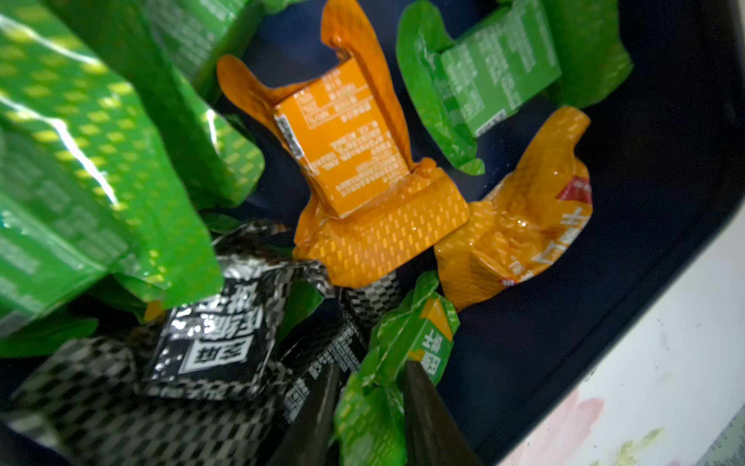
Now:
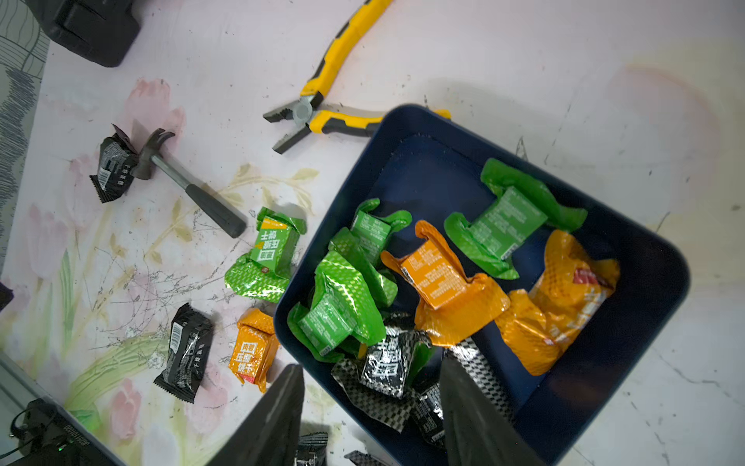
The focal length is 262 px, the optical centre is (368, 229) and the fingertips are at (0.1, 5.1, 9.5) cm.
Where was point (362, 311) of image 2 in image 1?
[144, 214]
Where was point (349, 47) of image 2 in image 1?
out of view
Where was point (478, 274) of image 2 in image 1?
[424, 159]
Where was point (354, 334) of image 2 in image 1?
[119, 278]
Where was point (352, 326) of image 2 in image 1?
[107, 256]
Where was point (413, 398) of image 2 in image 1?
[280, 386]
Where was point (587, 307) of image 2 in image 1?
[568, 235]
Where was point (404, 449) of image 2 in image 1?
out of view
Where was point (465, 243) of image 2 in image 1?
[417, 91]
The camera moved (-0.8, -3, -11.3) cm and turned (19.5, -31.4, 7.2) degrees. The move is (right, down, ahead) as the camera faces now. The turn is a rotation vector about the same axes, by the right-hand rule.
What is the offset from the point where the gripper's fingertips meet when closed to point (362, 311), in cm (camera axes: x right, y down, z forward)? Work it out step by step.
In image 1: (144, 214)
Lens distortion: small
With the camera's turn undone = (144, 214) rotated by (-19.5, 31.4, -7.2) degrees = (326, 315)
Parallax in x = 326 - 362 = -36 px
Pixels from centre = 326 - 368 = -42 px
Depth = (focal length · move right - pixels from centre · move ahead) / parallax = (262 · (-0.8) - (-42) · (-11.3)) / (-36) = (-209.6 - 474.6) / (-36) = -684.2 / (-36) = 19.0 cm
Right of the camera ≈ -0.4 cm
Down from the camera ≈ 5.6 cm
From the fingertips = (right, down, depth) - fingertips = (-0.4, 5.6, 19.0) - (0.1, 5.1, 9.5) = (-0.5, 0.5, 9.5) cm
If I closed now, would that point be between the fingertips? no
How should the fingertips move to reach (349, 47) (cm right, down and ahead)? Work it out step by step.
In image 1: out of view, so can't triangulate
Depth by eye ≈ 24.0 cm
Right of the camera ≈ -1.8 cm
Down from the camera ≈ -15.5 cm
From the fingertips = (right, down, depth) - fingertips = (-1.8, -15.5, 24.0) - (0.1, 5.1, 9.5) = (-1.9, -20.6, 14.5) cm
If I closed now, would that point be between the fingertips? no
